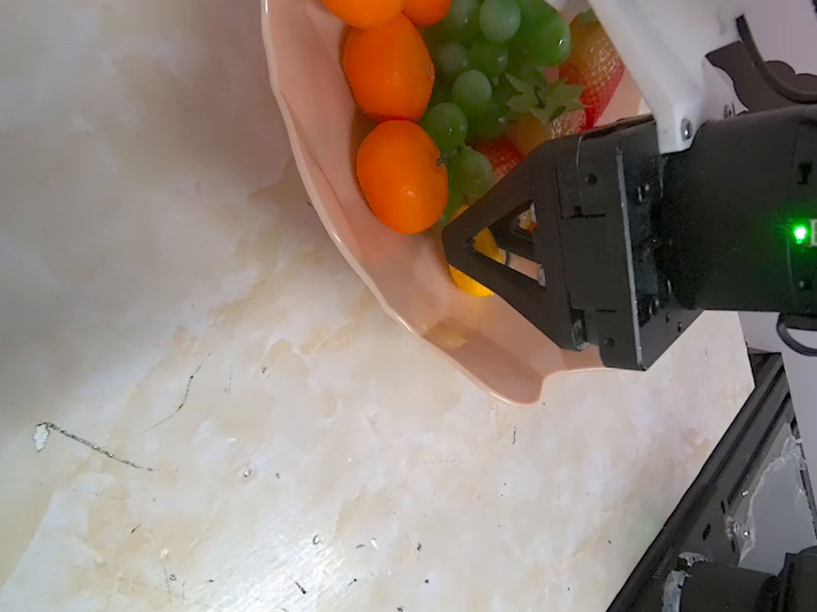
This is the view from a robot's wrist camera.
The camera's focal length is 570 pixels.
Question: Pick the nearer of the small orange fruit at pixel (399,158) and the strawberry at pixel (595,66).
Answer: small orange fruit

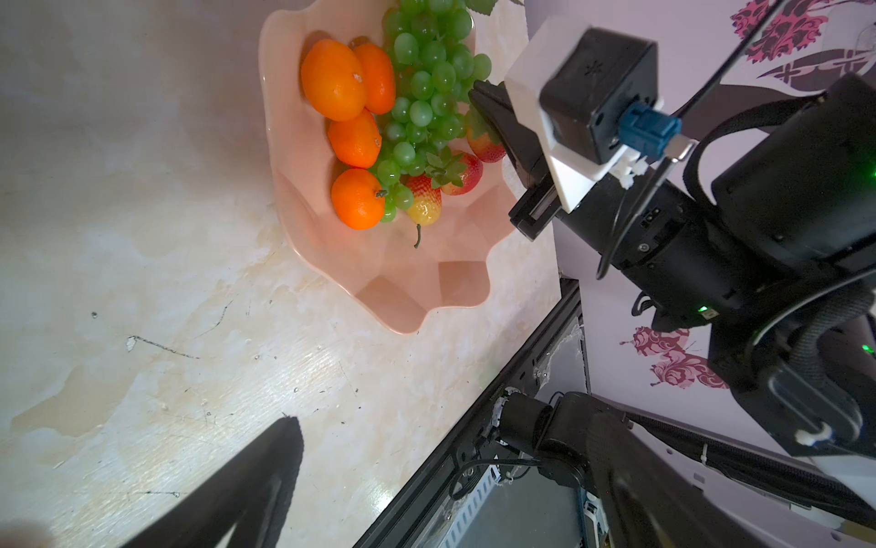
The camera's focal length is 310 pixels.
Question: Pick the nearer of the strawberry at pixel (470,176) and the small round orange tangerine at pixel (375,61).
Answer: small round orange tangerine

